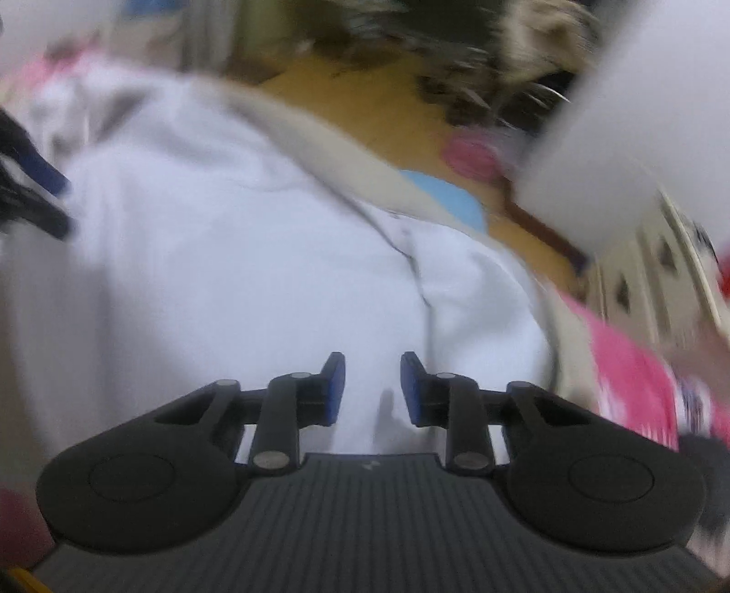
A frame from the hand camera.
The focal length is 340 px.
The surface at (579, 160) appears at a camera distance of 98cm.
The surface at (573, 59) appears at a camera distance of 82cm.
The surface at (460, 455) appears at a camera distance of 6cm.
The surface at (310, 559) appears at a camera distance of 4cm.
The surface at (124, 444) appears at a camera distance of 5cm.
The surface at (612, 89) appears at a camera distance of 75cm.
